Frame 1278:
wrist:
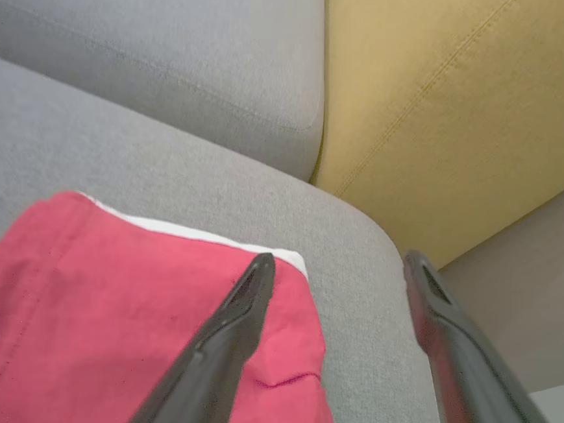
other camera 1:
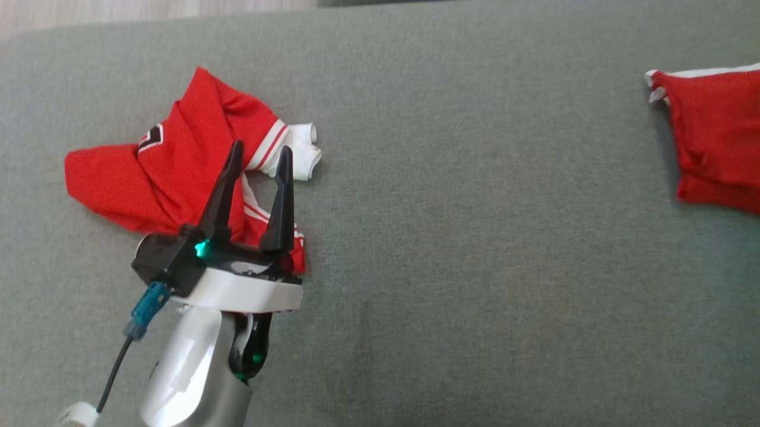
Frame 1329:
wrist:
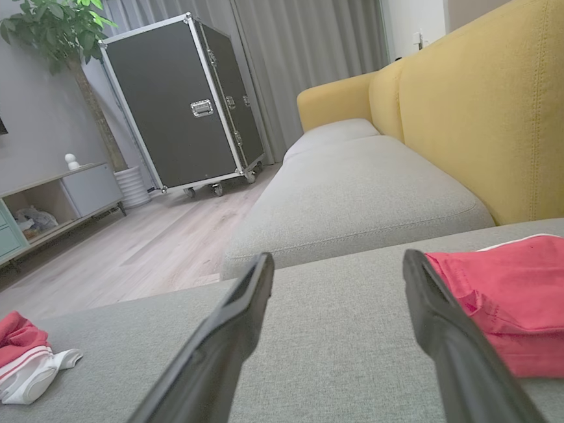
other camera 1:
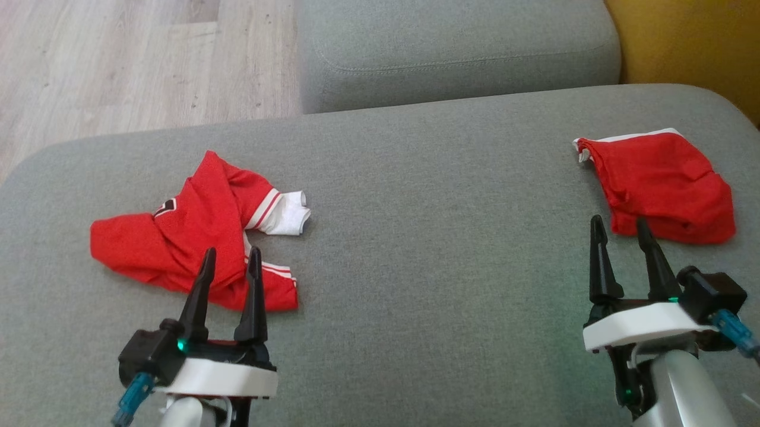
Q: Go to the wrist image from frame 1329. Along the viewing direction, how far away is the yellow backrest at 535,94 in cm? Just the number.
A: 43.5
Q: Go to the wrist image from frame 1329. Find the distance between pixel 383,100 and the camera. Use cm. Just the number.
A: 174.3
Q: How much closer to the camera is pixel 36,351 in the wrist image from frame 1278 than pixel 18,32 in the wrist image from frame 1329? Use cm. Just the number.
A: 263.4
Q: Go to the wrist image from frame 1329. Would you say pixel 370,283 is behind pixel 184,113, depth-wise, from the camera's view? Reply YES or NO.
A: NO
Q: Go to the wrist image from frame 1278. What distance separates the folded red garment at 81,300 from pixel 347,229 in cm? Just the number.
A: 24.5
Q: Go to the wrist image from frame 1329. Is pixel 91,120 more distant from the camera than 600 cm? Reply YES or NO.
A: NO
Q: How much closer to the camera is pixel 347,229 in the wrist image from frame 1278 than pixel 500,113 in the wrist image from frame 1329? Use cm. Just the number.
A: 17.9
